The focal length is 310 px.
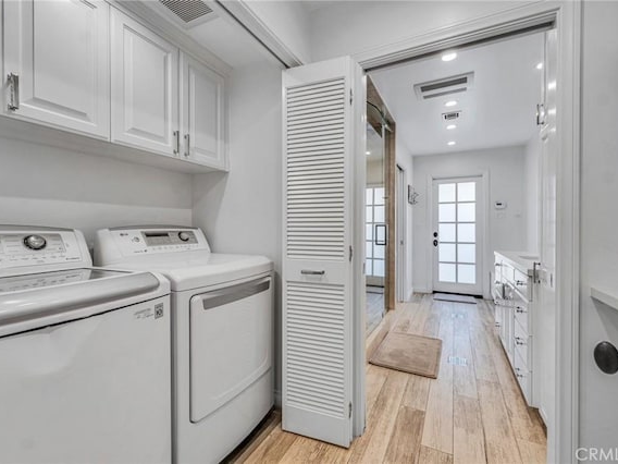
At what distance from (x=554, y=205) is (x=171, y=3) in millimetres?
2004

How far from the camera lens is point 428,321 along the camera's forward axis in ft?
12.6

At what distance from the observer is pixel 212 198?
7.12 ft

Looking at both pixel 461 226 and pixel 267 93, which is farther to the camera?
pixel 461 226

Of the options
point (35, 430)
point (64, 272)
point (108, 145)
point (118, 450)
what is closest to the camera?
point (35, 430)

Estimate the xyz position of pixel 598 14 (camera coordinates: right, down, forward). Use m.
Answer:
(1.15, -0.86, 1.23)

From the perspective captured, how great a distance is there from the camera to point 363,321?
71.0 inches

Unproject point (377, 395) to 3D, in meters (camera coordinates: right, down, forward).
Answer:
(0.48, 1.17, 2.19)

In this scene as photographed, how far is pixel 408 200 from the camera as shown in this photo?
5.10 metres

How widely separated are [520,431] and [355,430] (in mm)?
973

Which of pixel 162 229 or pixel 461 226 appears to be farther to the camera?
pixel 461 226

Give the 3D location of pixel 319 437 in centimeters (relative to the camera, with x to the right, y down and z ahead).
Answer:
(6, 114, 169)

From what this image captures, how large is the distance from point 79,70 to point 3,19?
26cm

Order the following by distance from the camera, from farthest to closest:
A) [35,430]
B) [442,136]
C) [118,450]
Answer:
1. [442,136]
2. [118,450]
3. [35,430]

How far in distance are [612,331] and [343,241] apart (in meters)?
1.14

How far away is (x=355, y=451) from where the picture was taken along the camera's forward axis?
1.63 m

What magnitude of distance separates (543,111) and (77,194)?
2557mm

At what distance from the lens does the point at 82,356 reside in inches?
37.4

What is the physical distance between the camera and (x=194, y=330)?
134 centimetres

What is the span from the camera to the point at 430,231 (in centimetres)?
553

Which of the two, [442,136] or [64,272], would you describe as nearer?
[64,272]

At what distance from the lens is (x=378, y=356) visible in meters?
2.82

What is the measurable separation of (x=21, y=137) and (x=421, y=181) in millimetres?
5403
